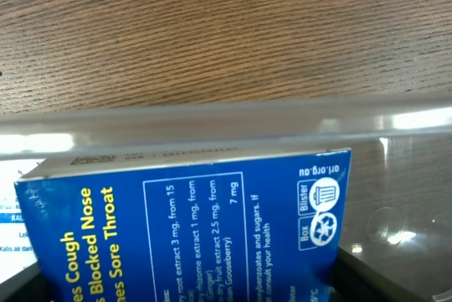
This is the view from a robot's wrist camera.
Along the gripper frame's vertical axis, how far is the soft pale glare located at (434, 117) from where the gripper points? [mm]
Up: 27 mm
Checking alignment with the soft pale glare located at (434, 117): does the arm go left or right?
Right
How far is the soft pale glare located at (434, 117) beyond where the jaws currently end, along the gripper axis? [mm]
Approximately 63 mm
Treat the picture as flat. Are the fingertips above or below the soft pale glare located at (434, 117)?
Below
